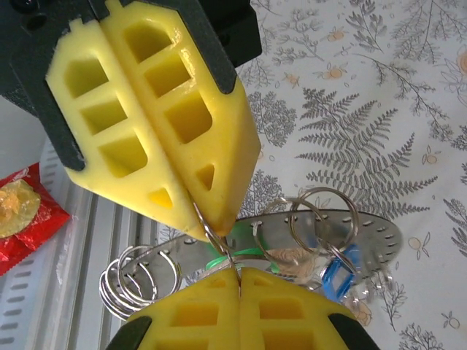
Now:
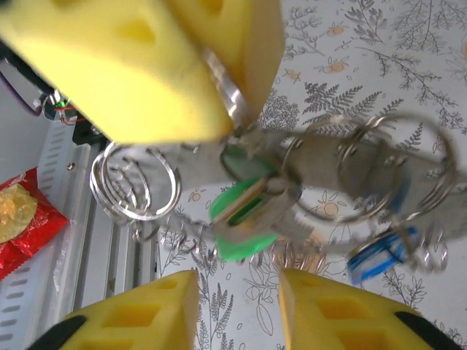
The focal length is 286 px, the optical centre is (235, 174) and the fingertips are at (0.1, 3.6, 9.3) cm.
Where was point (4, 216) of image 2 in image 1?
[8, 211]
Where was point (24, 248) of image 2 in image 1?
[28, 242]
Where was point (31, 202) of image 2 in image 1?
[34, 198]
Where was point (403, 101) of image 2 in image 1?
[397, 111]
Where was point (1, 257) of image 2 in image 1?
[6, 250]
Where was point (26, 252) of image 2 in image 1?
[30, 246]
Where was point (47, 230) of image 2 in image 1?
[50, 225]
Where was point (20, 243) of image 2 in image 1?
[24, 237]
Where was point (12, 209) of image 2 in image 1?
[16, 204]
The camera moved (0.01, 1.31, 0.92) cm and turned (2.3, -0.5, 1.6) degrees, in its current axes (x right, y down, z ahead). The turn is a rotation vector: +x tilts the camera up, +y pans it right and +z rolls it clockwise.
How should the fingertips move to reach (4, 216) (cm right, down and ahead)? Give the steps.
In image 1: (8, 211)
Lens distortion: small
Corrected for the turn = (8, 211) rotated by (-2.3, 0.5, -1.6) degrees = (12, 229)
Parallax in y = 229 - 216 = 13 px
Pixels from centre = 229 - 174 = 55 px
Depth = (focal length · move down - pixels from centre · move ahead) / parallax = (286 · 1.31 - 55 · 0.92) / 13 = (374.66 - 50.6) / 13 = 324.06 / 13 = 24.9 cm
Right of the camera ≈ -20.5 cm
Down from the camera ≈ 3.7 cm
Offset = (right, down, depth) - fingertips = (-20.5, 3.7, 24.9) - (0.1, 3.6, 9.3) = (-20.6, 0.1, 15.6) cm
Between the fingers? no
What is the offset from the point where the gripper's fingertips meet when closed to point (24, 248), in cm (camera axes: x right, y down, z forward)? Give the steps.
In image 1: (28, 242)
Lens distortion: small
Corrected for the turn = (28, 242) rotated by (-2.3, 0.5, -1.6) degrees = (32, 260)
Parallax in y = 260 - 248 = 12 px
Pixels from centre = 260 - 174 = 86 px
Depth = (focal length · move down - pixels from centre · move ahead) / parallax = (286 · 1.31 - 86 · 0.92) / 12 = (374.66 - 79.12) / 12 = 295.54 / 12 = 24.6 cm
Right of the camera ≈ -18.4 cm
Down from the camera ≈ 6.5 cm
Offset = (right, down, depth) - fingertips = (-18.4, 6.5, 24.6) - (0.1, 3.6, 9.3) = (-18.5, 2.9, 15.3) cm
Between the fingers? no
